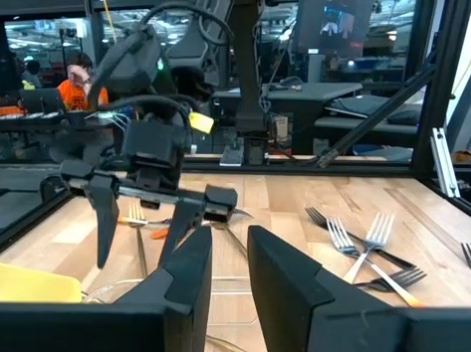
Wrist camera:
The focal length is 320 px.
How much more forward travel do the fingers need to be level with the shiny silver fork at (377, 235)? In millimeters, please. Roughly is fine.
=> Approximately 316 mm
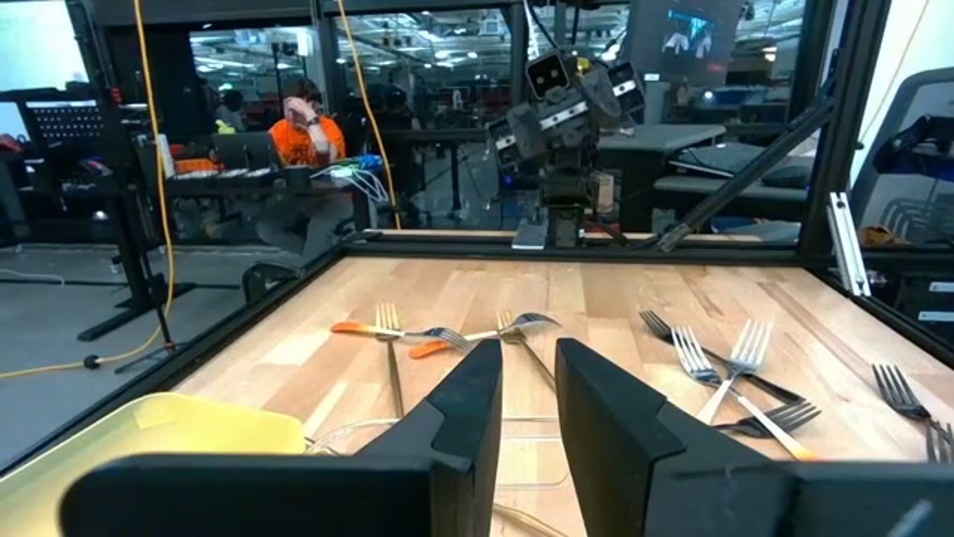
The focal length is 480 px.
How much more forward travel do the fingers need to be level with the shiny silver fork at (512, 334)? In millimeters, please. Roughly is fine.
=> Approximately 370 mm
